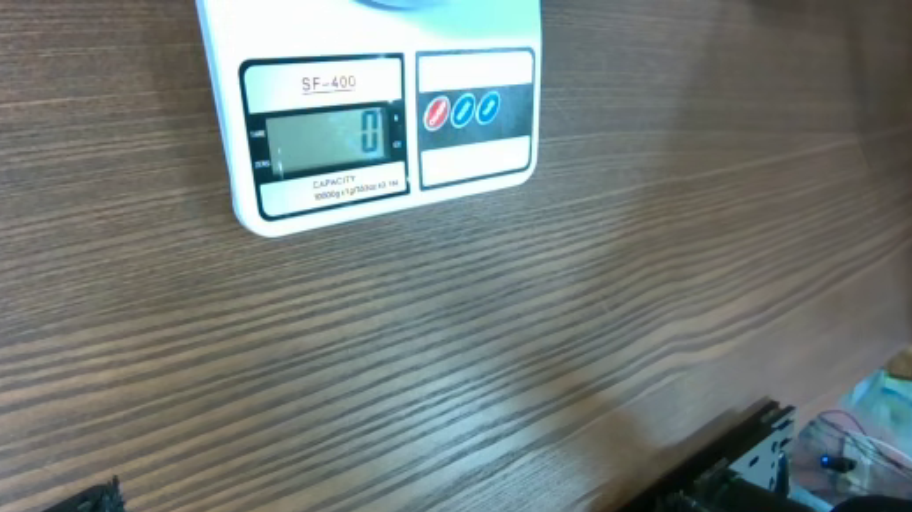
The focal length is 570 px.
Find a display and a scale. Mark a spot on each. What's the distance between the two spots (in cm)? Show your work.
Display: at (324, 139), depth ≈ 21.3 cm
Scale: at (375, 90), depth ≈ 21.9 cm
Difference in the image plane ≈ 2.8 cm
Depth difference = 21.9 − 21.3 = 0.6 cm
Straight-line distance = √(difference in the image plane² + depth difference²) = √(2.8² + 0.6²) = 2.9 cm
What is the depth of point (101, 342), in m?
0.201
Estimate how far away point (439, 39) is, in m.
0.228
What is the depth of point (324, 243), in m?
0.241
